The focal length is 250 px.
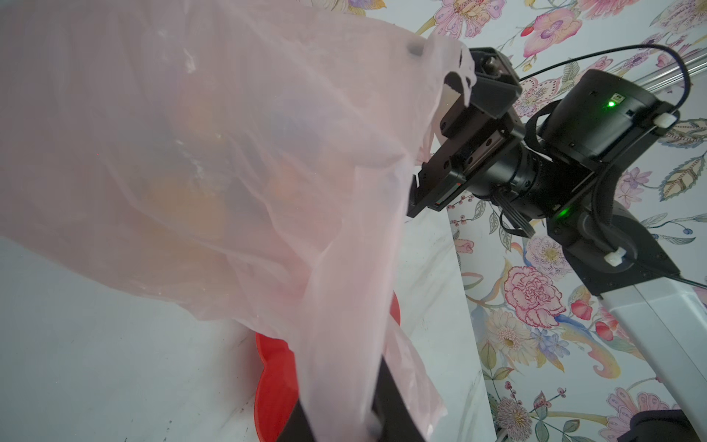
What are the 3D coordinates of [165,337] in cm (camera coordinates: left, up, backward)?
(17.2, -10.6, -23.0)

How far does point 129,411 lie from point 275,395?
11.5 centimetres

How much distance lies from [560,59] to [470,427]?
0.801 meters

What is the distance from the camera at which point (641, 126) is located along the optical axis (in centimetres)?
18.6

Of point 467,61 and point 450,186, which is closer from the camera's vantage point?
point 467,61

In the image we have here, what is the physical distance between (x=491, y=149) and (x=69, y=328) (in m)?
0.357

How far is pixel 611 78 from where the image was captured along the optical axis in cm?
18.5

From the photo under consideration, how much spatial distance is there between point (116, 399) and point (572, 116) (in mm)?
427

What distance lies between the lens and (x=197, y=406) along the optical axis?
0.761 feet

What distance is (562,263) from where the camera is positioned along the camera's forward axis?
2.171ft

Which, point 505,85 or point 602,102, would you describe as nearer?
point 505,85

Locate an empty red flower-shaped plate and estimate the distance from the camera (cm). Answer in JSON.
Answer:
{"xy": [274, 383], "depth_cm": 23.5}

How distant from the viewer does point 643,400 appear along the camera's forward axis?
0.527 metres

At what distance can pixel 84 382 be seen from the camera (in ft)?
0.622

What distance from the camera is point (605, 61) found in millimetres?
563

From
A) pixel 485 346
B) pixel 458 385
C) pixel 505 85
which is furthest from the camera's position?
pixel 485 346

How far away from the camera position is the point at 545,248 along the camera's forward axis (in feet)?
2.275

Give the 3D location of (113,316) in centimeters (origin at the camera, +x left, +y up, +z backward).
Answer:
(20.2, -8.1, -21.1)
